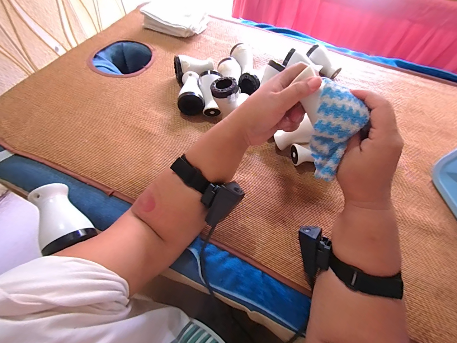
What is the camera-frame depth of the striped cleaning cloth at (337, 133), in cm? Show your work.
Edges: (342, 85), (327, 181)
Real size parallel to the image plane ≈ 12.4 cm
Size in the image = √((342 − 327)² + (181 − 85)²) = 97 px
Focal length ≈ 210 px
Distance from the camera = focal length × real size / size in the image = 210 × 12.4 / 97 = 26.8 cm
